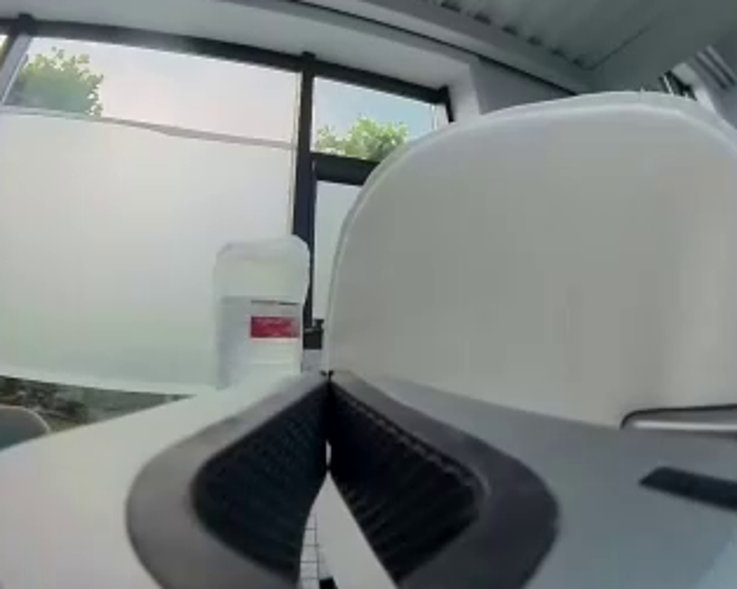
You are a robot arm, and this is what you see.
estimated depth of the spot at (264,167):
159.4 cm.
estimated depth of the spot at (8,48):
96.5 cm.
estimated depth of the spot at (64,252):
122.7 cm.
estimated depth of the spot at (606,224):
15.7 cm.
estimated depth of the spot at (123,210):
133.0 cm.
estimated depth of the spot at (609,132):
14.9 cm.
